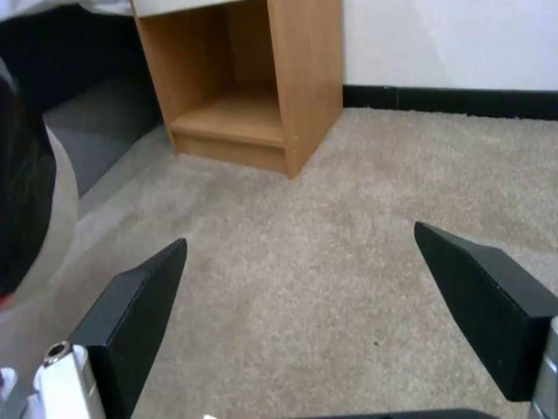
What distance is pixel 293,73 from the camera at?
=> I'd estimate 56.8 cm.
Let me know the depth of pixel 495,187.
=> 49.4 cm, roughly.
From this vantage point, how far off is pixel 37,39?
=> 57.4 cm or so.
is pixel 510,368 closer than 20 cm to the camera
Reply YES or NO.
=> YES
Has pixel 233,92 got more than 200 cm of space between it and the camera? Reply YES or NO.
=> NO
